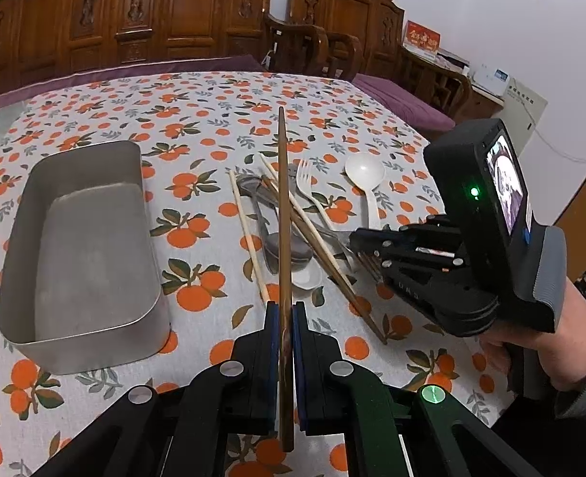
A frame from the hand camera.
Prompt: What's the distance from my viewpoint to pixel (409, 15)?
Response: 127.7 cm

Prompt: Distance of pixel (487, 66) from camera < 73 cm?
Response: Nope

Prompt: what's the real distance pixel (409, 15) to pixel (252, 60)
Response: 104.8 cm

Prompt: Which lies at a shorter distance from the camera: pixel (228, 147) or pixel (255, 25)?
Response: Pixel (228, 147)

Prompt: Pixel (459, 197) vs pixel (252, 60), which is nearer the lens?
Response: Pixel (459, 197)

